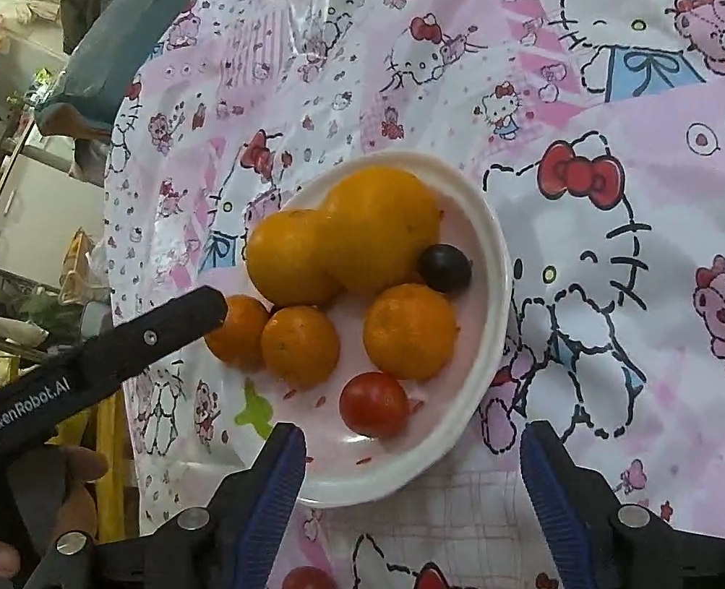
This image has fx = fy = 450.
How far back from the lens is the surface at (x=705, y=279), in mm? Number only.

130

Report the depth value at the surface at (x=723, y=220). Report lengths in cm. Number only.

12.7

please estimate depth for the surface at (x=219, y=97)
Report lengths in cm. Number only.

43.7

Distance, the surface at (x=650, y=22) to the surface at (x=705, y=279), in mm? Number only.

145

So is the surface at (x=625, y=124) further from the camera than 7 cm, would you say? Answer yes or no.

yes

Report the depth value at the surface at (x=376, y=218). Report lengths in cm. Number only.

20.2

